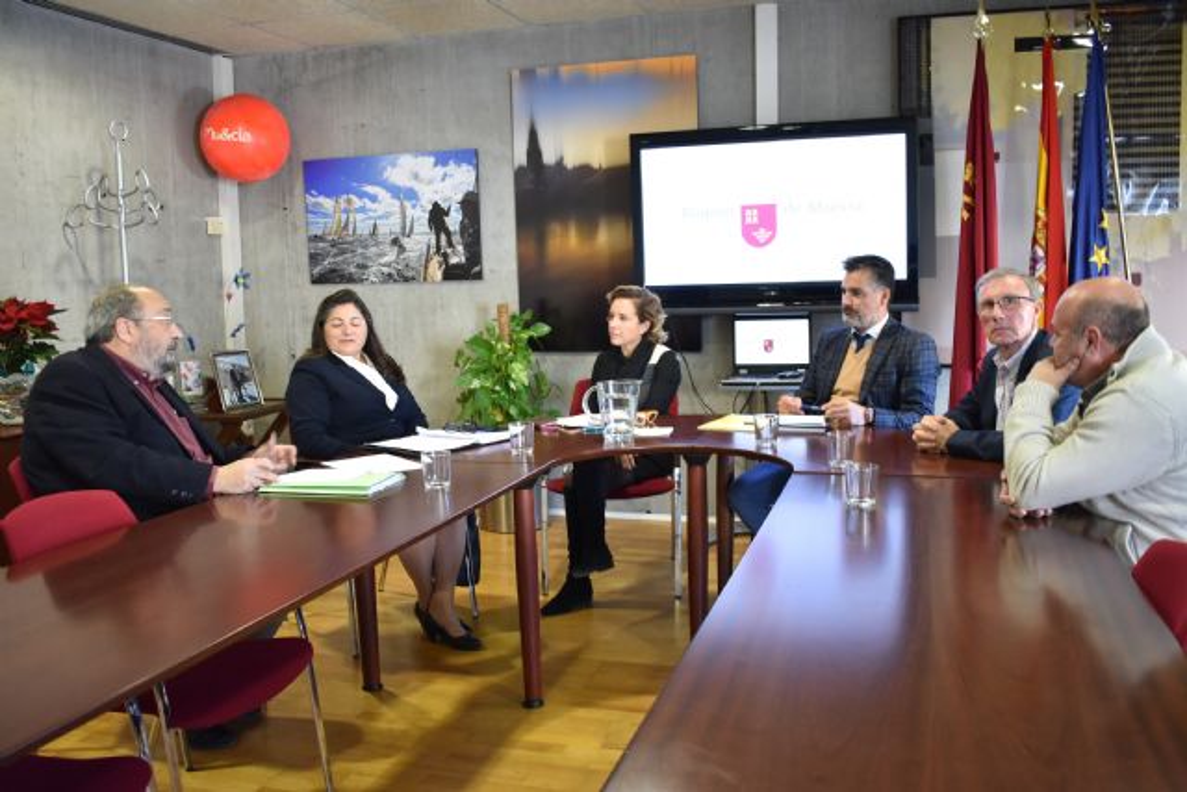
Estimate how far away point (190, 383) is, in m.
5.273
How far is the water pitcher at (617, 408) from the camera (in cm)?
327.1
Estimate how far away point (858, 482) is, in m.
2.156
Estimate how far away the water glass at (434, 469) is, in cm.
249.8
